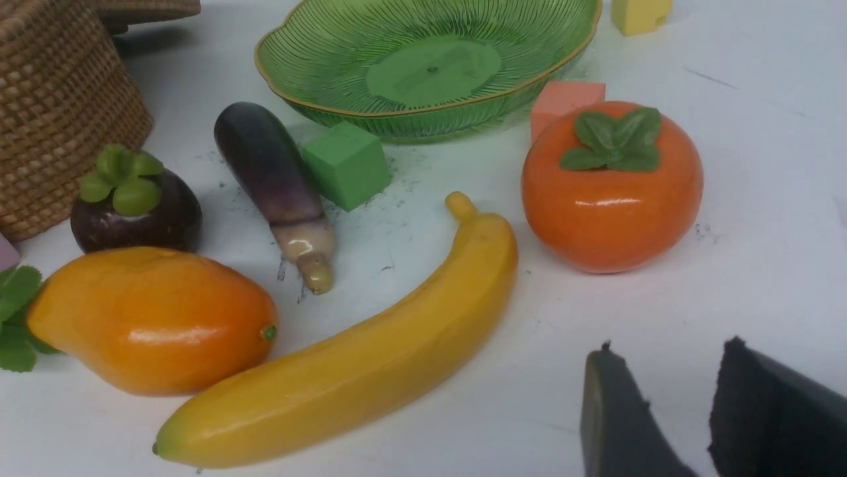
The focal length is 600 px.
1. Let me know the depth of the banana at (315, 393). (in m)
roughly 0.224m
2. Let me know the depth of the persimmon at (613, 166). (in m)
roughly 0.262m
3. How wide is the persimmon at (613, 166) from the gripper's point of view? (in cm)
roughly 8.2cm
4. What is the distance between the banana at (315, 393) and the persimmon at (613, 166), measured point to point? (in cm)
roughly 15.6cm
